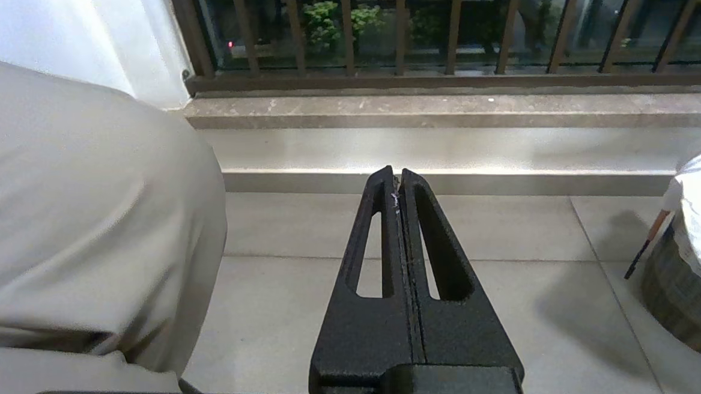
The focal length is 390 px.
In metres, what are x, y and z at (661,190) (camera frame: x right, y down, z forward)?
(0.853, -0.019, 1.039)

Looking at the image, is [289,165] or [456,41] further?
[289,165]

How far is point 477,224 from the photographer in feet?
3.413

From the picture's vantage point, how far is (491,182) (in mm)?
1088

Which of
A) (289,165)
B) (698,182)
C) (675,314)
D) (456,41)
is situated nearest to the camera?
(698,182)

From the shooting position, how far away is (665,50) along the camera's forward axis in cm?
89.3

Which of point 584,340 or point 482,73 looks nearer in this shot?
point 584,340

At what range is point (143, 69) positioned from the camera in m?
0.971

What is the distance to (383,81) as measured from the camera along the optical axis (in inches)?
39.40

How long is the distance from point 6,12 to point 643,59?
4.459 ft

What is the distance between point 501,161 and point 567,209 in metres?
0.225

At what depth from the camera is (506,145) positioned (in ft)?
3.363

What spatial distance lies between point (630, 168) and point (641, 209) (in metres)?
0.116

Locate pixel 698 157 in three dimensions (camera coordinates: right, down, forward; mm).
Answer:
(605, -68, 655)

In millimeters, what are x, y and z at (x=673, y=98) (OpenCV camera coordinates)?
(791, -241, 926)

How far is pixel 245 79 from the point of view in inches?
40.93

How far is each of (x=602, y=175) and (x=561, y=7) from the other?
1.496 feet

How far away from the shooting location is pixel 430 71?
1.001 m

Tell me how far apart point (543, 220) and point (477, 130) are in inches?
11.88

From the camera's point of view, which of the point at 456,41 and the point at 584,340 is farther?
the point at 456,41

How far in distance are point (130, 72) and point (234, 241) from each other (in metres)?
0.495

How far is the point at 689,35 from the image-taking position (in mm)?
901

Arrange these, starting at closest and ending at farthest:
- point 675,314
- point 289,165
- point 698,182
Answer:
point 698,182, point 675,314, point 289,165
